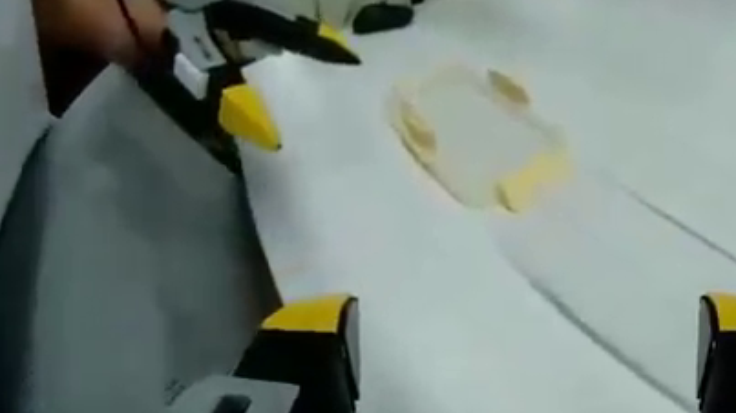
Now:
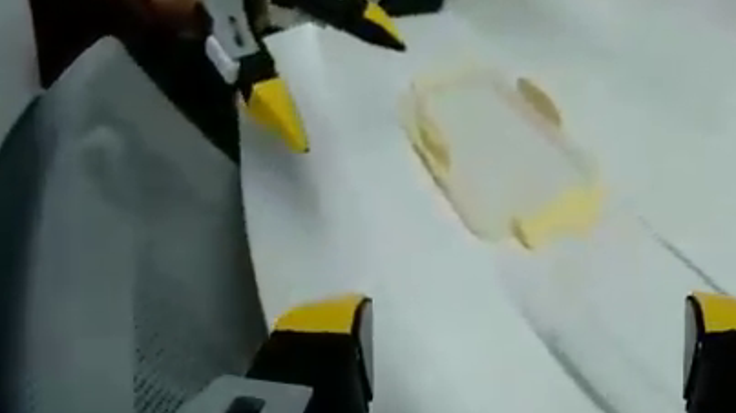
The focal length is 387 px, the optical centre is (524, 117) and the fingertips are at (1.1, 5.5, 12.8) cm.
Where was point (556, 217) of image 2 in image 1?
[535, 183]
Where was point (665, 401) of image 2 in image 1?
[658, 332]
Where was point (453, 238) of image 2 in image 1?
[442, 211]
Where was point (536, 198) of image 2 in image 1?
[515, 170]
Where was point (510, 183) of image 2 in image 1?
[490, 160]
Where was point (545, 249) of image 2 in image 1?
[528, 211]
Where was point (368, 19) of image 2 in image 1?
[323, 38]
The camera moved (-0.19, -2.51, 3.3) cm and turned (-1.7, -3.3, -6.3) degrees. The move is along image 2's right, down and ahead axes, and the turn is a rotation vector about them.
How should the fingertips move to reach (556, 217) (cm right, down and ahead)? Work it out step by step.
Match in image 1: (535, 183)
Lens distortion: small
Without the rotation = (535, 183) rotated by (1.7, 3.3, 6.3) degrees = (551, 173)
Shift in y = 173 - 217 = -44 px
Pixels from centre = 173 - 117 = 56 px
Depth = (focal length × move down - pixels from centre × move ahead) / shift = (387 × (-2.51) - 56 × 3.3) / (-44) = (-971.37 - 184.8) / (-44) = -1156.17 / (-44) = 26.3 cm
Right of the camera ≈ 2.2 cm
Down from the camera ≈ 7.0 cm
From the fingertips = (right, down, depth) - fingertips = (2.2, 7.0, 26.3) - (1.1, 5.5, 12.8) = (1.1, 1.5, 13.5) cm
If I closed now, would that point be between the fingertips? no
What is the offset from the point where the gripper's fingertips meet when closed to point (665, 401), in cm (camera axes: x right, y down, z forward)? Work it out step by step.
Match in image 1: (658, 332)
Lens distortion: too large to triangulate
Depth by eye ≈ 15.8 cm
Right of the camera ≈ 7.6 cm
Down from the camera ≈ 15.4 cm
From the fingertips = (right, down, depth) - fingertips = (7.6, 15.4, 15.8) - (1.1, 5.5, 12.8) = (6.5, 9.9, 3.0) cm
If I closed now, would that point be between the fingertips? no
